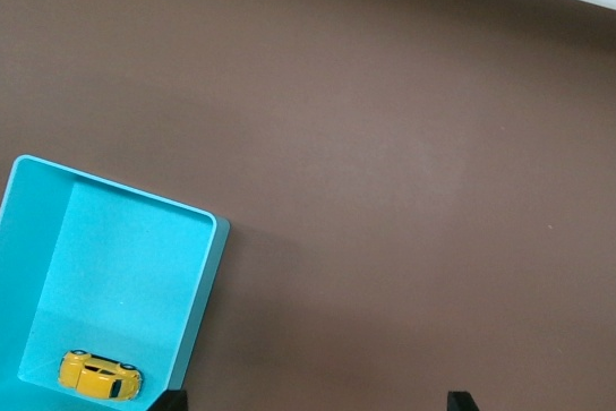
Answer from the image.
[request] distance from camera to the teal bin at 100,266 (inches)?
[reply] 23.3
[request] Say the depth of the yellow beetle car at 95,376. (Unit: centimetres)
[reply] 56.0
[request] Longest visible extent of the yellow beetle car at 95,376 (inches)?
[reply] 4.1
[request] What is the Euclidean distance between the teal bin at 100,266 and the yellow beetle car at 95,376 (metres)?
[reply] 0.143
